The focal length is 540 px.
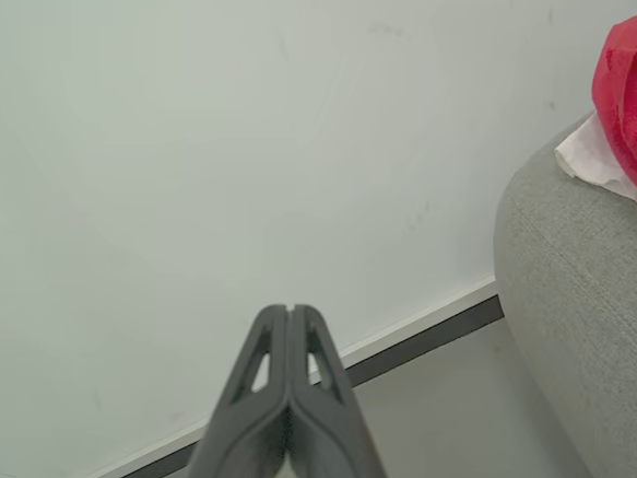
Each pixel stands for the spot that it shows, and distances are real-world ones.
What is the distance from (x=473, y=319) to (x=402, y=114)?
32.0 cm

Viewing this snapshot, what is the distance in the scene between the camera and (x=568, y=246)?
1.101 ft

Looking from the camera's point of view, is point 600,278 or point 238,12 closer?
point 600,278

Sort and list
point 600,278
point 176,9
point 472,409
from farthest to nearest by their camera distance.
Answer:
point 472,409 > point 176,9 > point 600,278

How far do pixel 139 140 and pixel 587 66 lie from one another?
0.52 meters

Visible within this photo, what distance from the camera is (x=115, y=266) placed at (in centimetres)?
70.2

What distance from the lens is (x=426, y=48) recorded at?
0.61 metres

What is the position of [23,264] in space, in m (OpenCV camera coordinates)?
(-0.394, 0.033, 0.692)

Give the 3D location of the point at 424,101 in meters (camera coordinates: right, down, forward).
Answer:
(0.120, -0.156, 0.632)

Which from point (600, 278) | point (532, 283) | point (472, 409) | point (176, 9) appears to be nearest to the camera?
point (600, 278)

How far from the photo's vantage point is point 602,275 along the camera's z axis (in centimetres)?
30.2

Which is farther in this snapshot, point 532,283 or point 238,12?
point 238,12

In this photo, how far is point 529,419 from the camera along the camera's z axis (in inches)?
24.73

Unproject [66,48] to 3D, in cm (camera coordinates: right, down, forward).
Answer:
(-27.4, -20.6, 58.3)

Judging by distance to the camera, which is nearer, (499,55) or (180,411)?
(499,55)

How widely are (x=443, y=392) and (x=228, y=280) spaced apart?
334 millimetres

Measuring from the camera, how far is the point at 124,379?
78.5 cm

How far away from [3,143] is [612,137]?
623 millimetres

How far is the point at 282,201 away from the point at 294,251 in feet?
0.23

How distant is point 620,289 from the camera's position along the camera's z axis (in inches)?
11.28

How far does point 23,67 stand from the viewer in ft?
1.93

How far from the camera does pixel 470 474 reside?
1.993ft

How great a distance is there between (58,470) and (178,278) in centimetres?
45.7
